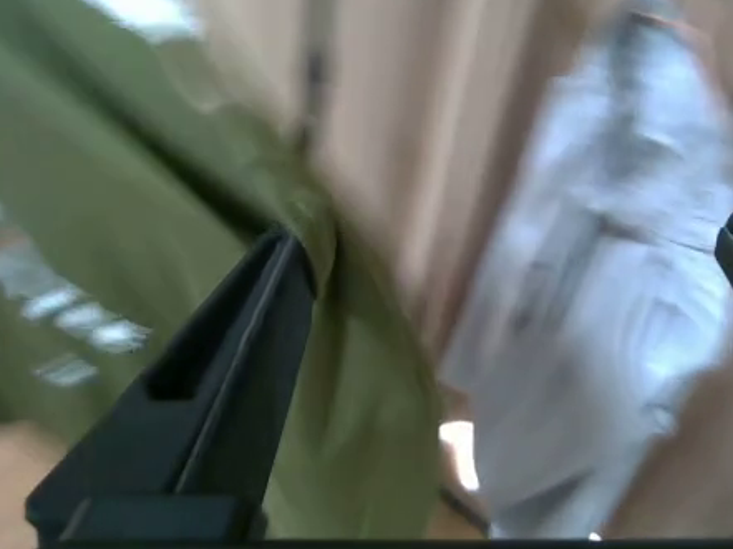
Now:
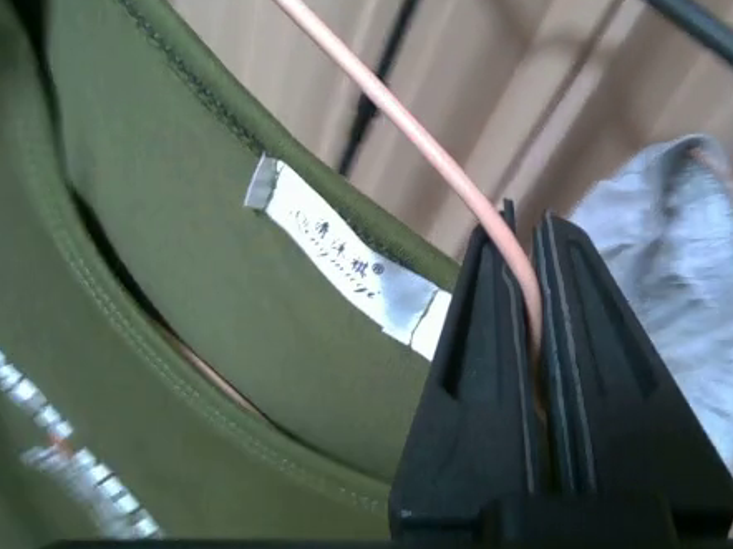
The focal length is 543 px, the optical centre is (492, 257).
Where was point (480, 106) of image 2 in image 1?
[431, 52]
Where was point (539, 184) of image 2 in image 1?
[506, 108]
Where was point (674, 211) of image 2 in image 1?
[632, 78]
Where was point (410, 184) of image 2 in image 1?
[388, 153]
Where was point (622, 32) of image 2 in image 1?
out of view
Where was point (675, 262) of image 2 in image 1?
[644, 128]
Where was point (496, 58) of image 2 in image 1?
out of view
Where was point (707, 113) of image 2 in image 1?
out of view
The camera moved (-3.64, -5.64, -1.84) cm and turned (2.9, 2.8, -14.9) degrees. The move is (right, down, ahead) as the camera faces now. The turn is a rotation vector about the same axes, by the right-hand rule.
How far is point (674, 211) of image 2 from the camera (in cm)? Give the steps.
Match in image 1: (632, 78)
Lens distortion: small
Without the rotation = (632, 78) rotated by (-2.9, -2.8, 14.9) degrees = (639, 147)
Disparity in y = 147 - 211 = -64 px
Pixels from centre = 147 - 257 = -110 px
Depth = (focal length · move down - pixels from centre · move ahead) / disparity = (543 · (-5.64) - (-110) · (-1.84)) / (-64) = (-3062.52 - 202.4) / (-64) = -3264.92 / (-64) = 51.0 cm
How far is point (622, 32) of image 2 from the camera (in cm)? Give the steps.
Match in image 1: out of view, so can't triangulate
Estimated depth ≈ 61.3 cm
